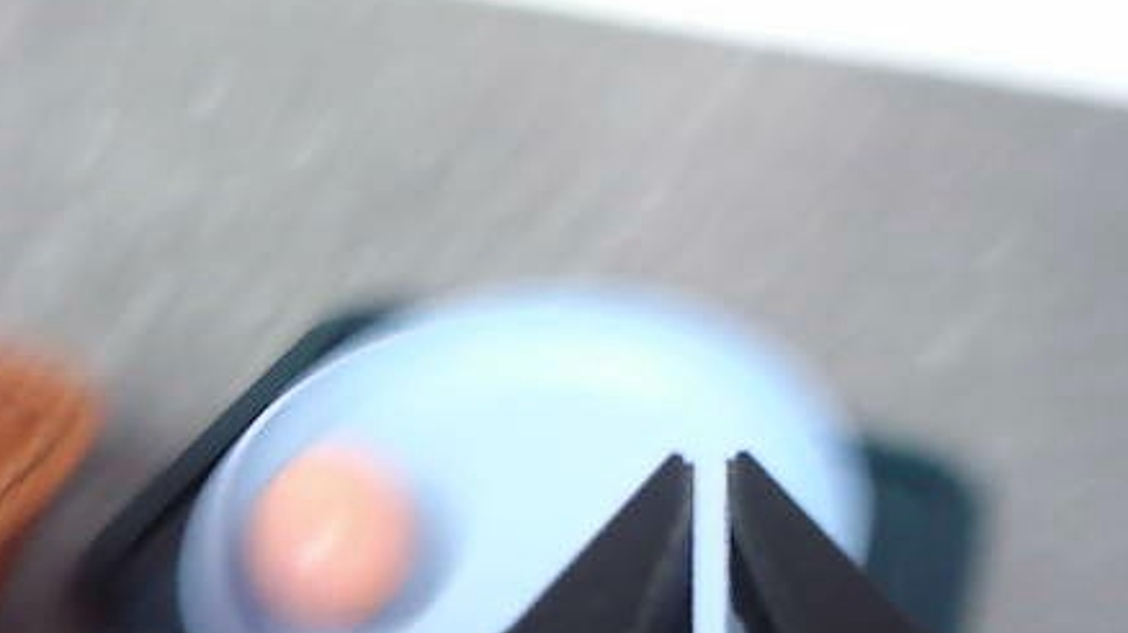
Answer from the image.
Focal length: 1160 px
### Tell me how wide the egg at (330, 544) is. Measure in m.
0.050 metres

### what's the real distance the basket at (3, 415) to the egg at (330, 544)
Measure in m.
0.113 metres

